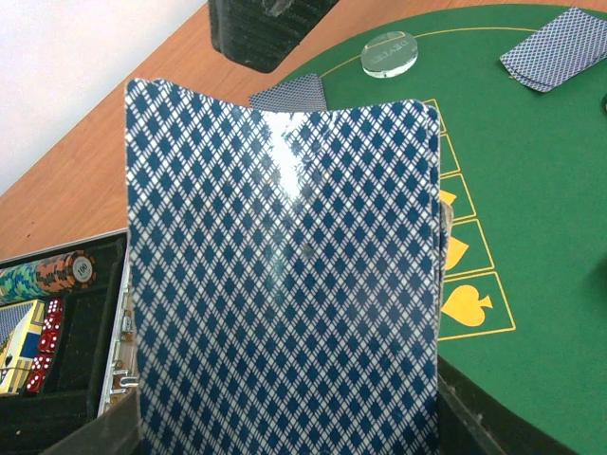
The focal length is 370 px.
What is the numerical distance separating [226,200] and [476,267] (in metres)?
0.258

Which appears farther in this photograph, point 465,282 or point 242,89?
point 242,89

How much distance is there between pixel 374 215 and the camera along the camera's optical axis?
0.222 ft

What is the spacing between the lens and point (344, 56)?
0.428m

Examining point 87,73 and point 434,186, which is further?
point 87,73

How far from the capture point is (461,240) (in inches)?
11.40

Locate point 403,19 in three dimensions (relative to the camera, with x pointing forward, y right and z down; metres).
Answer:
(0.424, 0.119, -0.241)

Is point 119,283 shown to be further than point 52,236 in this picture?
No

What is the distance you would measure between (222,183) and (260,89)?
16.67 inches

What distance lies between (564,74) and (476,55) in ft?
0.267

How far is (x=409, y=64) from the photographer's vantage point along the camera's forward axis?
1.260 feet

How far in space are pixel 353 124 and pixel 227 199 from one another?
28 millimetres

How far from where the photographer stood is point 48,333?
0.370 m

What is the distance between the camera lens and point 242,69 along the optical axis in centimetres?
48.7

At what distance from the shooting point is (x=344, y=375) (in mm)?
65

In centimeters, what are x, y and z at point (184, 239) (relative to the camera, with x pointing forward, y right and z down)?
(6.4, -2.0, 0.2)

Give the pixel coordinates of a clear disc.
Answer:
(390, 55)

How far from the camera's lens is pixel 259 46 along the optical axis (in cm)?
10.1
